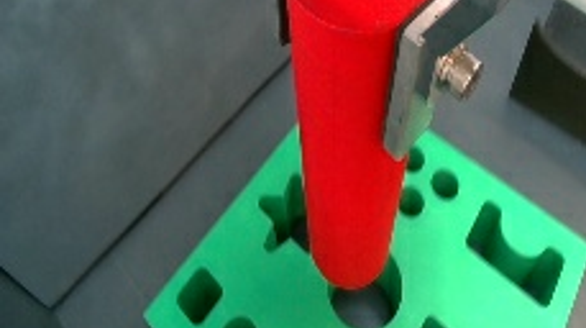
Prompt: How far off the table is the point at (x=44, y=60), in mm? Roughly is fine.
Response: About 101 mm

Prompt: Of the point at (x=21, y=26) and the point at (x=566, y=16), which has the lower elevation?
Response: The point at (x=566, y=16)

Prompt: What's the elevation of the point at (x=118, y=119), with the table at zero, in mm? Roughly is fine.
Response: About 53 mm

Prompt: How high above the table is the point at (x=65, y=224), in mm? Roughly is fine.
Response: About 32 mm

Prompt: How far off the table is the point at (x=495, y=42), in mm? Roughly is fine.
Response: About 0 mm

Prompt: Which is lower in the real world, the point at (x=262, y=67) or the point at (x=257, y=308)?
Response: The point at (x=262, y=67)

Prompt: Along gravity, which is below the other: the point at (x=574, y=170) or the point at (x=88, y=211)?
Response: The point at (x=574, y=170)

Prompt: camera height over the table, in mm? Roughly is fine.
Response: About 318 mm

